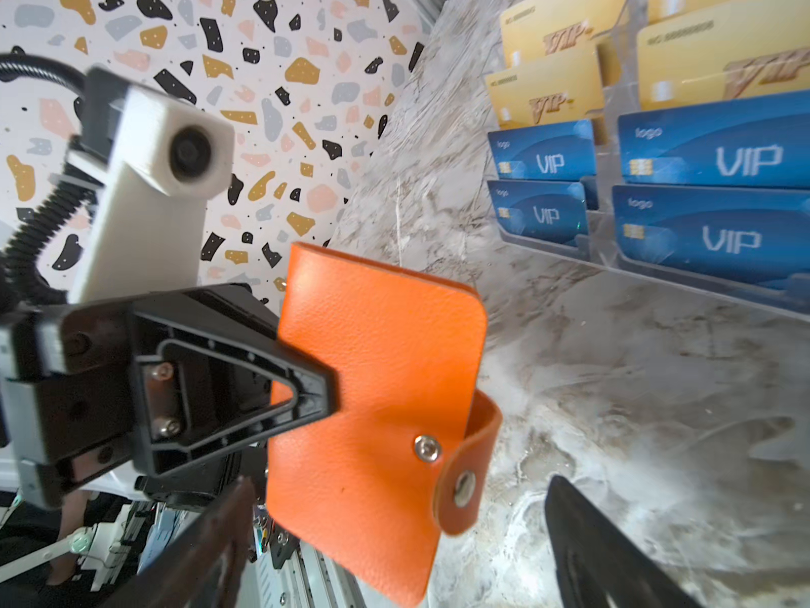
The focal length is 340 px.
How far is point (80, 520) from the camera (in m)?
0.995
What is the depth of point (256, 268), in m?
0.673
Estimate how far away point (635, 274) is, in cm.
21.1
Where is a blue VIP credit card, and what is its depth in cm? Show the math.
Position in the image: (789, 140)
Endpoints: (750, 98), (761, 186)
Size in pixels = sqrt((761 - 750)**2 + (186 - 98)**2) = 89 px
Physical size ~ 3.4 cm
Distance from the camera = focal length * physical size / size in pixels = 340 * 3.4 / 89 = 13.0 cm
